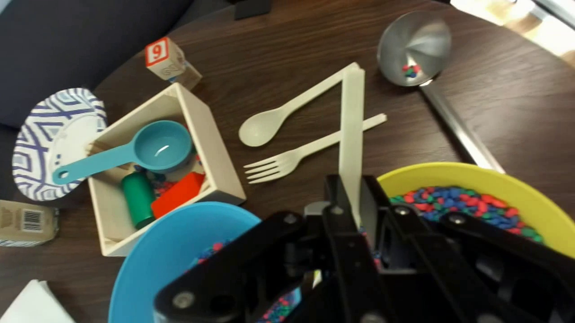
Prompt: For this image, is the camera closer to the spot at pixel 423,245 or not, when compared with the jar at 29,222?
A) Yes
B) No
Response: A)

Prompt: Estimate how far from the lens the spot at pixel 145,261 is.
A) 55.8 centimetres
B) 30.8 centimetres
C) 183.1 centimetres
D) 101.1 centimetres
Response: B)

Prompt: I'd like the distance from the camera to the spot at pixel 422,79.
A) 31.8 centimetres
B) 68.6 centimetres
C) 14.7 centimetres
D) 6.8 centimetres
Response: A)

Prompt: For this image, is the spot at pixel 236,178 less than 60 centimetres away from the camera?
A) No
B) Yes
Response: B)

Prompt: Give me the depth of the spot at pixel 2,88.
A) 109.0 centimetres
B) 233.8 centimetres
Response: A)

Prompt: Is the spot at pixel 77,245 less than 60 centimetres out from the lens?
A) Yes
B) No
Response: A)

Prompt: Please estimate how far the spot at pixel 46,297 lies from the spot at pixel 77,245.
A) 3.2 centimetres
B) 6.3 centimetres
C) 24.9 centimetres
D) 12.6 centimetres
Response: B)

